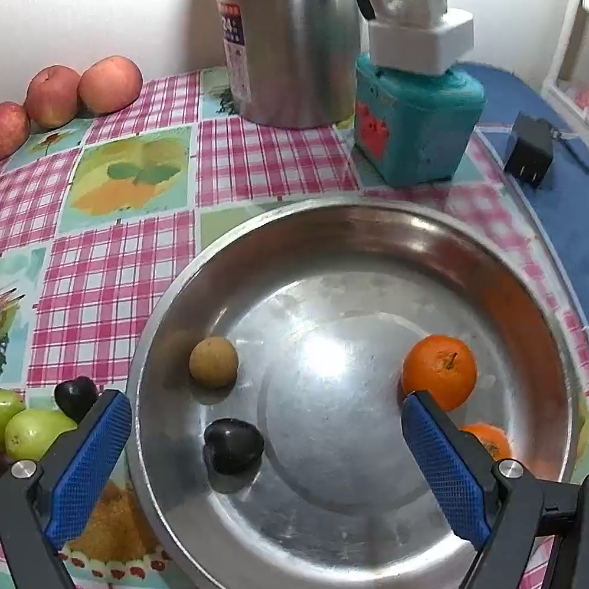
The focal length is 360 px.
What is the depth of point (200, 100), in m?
0.34
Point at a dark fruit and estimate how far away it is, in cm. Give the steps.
Pixel: (233, 447)
Endpoints: (203, 446), (264, 446)
Span in the image = 264 − 203 = 61 px
Physical span ≈ 2.8 cm
Depth = focal length × physical span / span in the image = 360 × 2.8 / 61 = 16.5 cm
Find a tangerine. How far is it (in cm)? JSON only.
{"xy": [439, 370], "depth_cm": 15.2}
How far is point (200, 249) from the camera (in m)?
0.24
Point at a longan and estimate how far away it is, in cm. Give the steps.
Pixel: (212, 361)
Endpoints: (188, 362), (239, 366)
Span in the image = √((239 − 188)² + (366 − 362)²) = 51 px
Physical span ≈ 2.6 cm
Depth = focal length × physical span / span in the image = 360 × 2.6 / 51 = 18.4 cm
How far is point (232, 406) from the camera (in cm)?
18.6
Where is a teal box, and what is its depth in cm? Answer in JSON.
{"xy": [414, 124], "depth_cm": 20.1}
